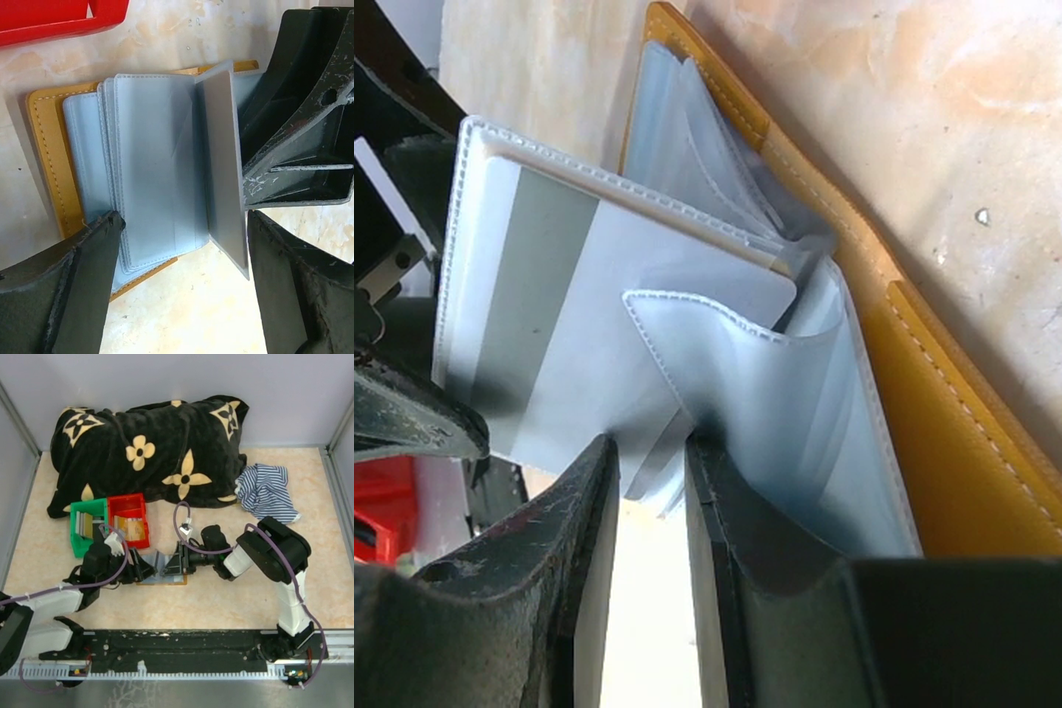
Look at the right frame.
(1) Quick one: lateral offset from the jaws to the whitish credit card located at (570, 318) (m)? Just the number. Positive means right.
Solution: -0.015
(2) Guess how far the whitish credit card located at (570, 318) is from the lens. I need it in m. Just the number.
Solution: 0.120
